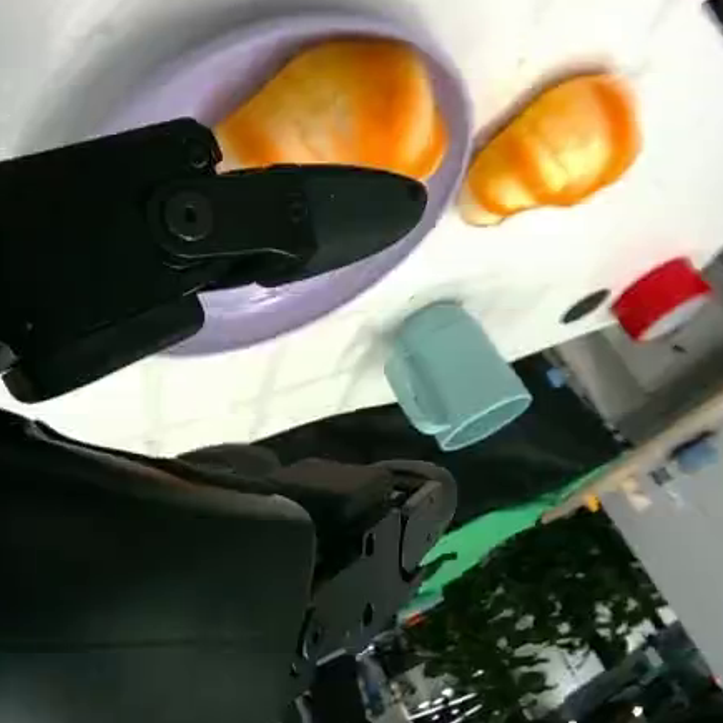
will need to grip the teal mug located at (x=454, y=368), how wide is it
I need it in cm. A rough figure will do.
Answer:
9 centimetres
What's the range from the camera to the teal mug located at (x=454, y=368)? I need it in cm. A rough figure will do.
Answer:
51 centimetres
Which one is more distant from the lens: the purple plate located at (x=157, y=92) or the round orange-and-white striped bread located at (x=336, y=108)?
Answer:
the round orange-and-white striped bread
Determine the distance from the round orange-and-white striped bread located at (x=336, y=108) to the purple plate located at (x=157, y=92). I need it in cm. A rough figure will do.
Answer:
7 centimetres
